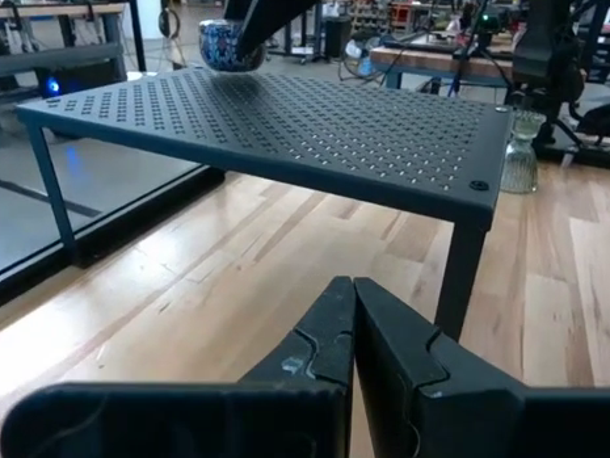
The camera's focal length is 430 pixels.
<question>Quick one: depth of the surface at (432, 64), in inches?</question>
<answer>57 inches, roughly.</answer>
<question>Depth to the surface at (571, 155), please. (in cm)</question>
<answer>Looks like 60 centimetres.</answer>
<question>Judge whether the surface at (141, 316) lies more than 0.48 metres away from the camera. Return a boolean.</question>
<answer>false</answer>
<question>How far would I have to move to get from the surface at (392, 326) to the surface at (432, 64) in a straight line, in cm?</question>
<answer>About 154 centimetres.</answer>
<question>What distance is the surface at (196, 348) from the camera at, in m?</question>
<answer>The surface at (196, 348) sits about 0.29 metres away.</answer>
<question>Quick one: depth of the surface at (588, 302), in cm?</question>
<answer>Roughly 34 centimetres from the viewpoint.</answer>
